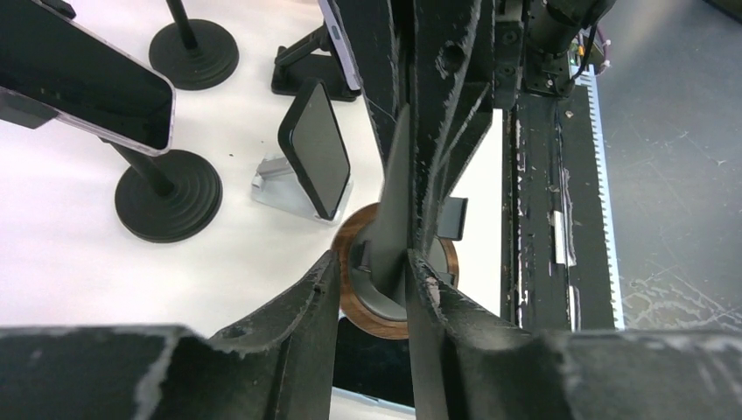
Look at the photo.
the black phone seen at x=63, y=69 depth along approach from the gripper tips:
15.8 cm
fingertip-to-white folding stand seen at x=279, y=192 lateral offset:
left by 11.1 cm
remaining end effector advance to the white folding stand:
22.0 cm
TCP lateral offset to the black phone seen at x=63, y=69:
left by 21.1 cm
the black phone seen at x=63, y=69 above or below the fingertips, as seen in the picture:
above
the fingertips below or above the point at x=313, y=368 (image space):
above
